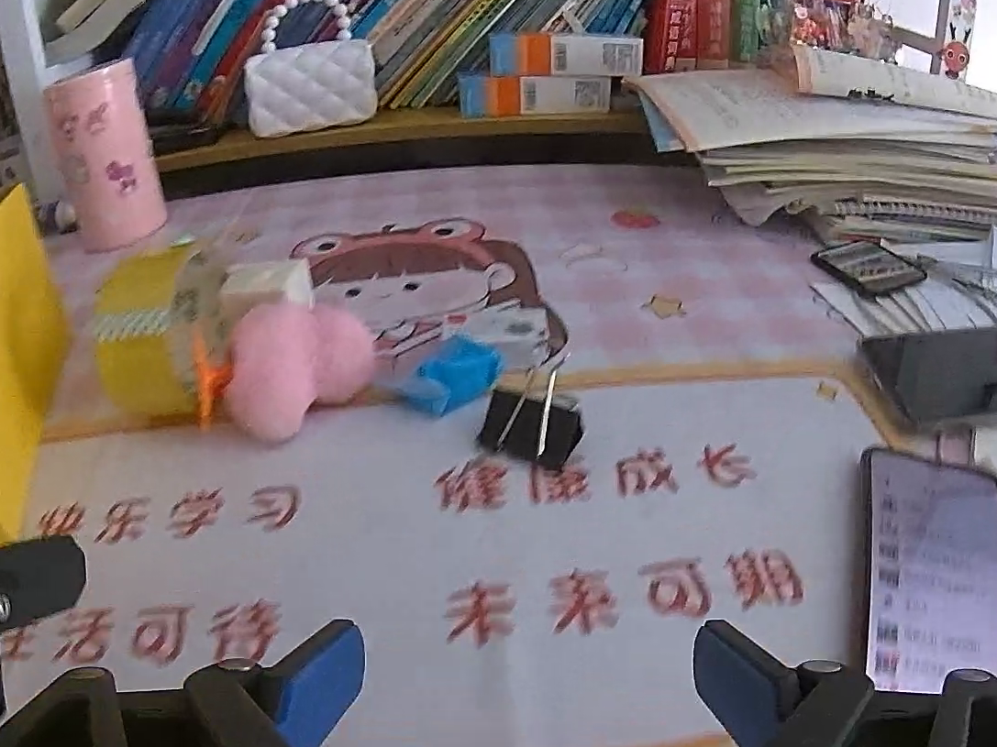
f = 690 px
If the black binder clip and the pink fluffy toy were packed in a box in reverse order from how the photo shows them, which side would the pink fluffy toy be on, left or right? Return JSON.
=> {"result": "right"}
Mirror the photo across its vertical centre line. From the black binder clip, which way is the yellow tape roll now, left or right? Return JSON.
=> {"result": "right"}
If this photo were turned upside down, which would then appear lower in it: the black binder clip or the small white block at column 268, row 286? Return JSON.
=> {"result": "the small white block"}
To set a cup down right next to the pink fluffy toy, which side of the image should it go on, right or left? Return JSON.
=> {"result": "left"}
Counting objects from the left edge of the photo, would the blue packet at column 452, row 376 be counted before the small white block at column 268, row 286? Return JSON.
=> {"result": "no"}
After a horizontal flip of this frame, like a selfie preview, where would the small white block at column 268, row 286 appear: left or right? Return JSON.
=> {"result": "right"}
